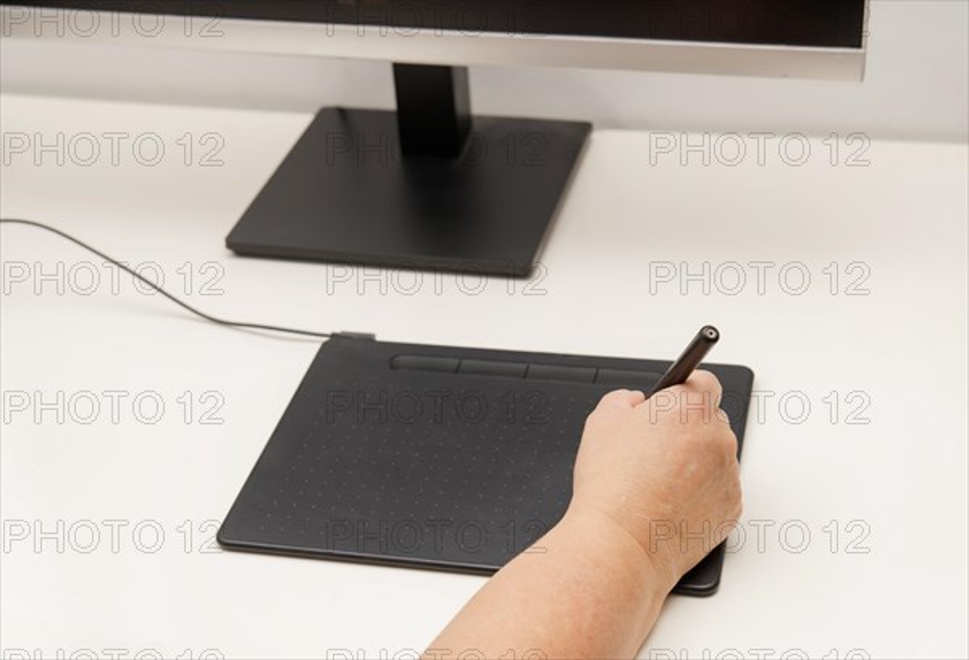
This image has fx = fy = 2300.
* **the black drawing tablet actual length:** 0.201 m
